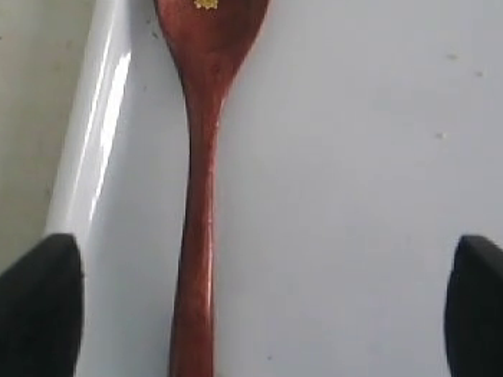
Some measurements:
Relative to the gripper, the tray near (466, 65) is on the right.
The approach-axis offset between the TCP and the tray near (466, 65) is 5.6 inches.
